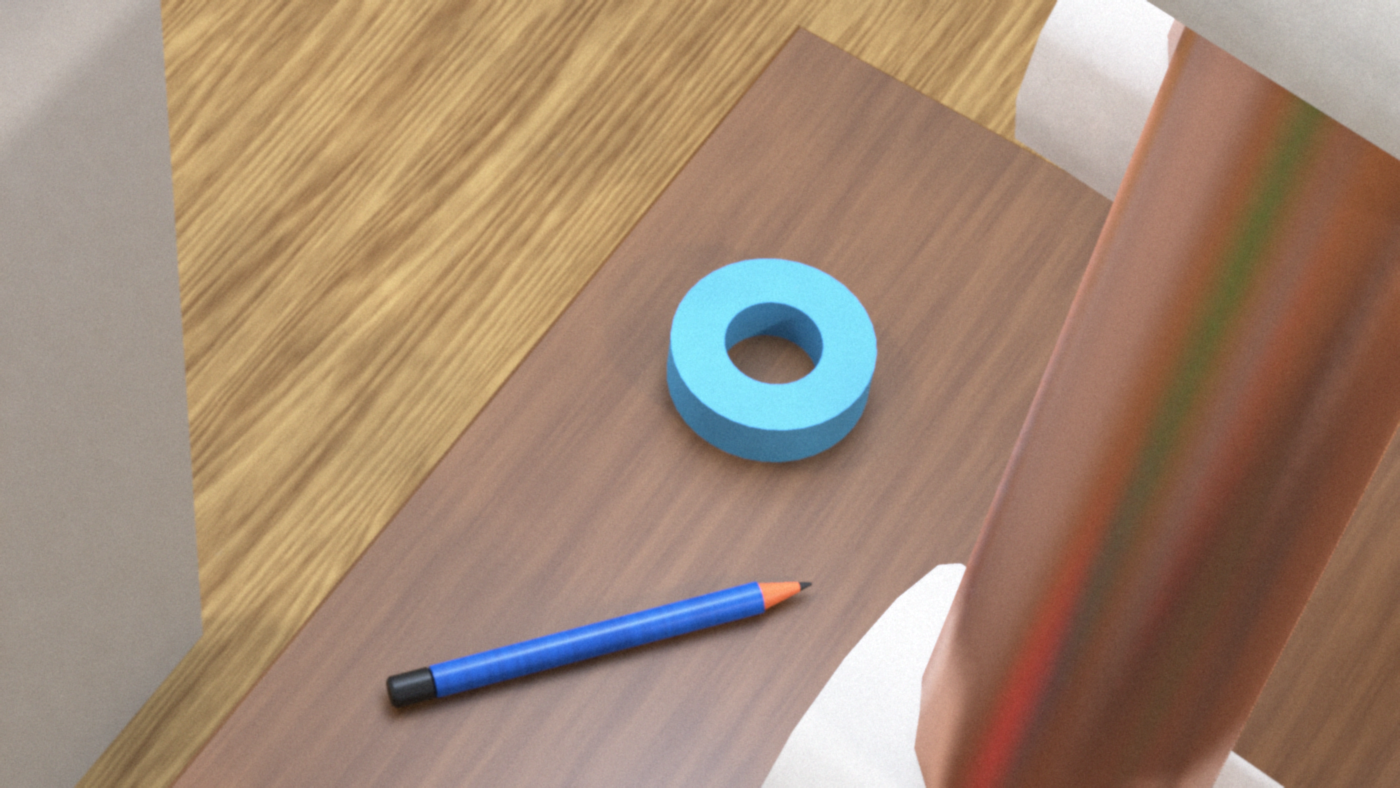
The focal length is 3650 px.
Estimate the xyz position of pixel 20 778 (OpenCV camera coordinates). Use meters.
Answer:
(-0.342, 0.193, 1.836)

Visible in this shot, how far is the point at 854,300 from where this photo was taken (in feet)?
3.879

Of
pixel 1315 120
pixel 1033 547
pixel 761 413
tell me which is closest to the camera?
pixel 1315 120

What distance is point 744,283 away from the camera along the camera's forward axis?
1182 mm

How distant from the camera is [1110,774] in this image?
2.815 feet

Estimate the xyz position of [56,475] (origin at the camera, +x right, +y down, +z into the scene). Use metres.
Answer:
(-0.296, 0.037, 1.679)

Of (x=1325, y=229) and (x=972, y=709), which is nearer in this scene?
(x=1325, y=229)

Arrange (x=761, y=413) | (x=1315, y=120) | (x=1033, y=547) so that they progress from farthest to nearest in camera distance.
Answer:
1. (x=761, y=413)
2. (x=1033, y=547)
3. (x=1315, y=120)

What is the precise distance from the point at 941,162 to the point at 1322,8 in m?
0.558

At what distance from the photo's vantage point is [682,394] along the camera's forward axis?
3.826ft

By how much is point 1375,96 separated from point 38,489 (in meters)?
1.075

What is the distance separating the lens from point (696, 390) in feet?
3.800

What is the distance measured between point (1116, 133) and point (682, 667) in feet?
0.939

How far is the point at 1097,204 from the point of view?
4.053 feet

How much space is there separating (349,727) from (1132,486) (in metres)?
0.376

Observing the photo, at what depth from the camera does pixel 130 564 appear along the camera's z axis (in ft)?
5.968

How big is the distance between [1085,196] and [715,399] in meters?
0.164

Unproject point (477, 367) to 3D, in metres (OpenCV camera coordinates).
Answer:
(-0.126, -0.015, 2.075)

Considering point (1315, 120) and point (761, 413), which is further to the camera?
point (761, 413)

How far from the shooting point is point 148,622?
1.884 m

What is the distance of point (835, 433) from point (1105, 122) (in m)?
0.280

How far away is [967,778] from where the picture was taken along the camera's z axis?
88.2 cm

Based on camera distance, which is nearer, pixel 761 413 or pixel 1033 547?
pixel 1033 547
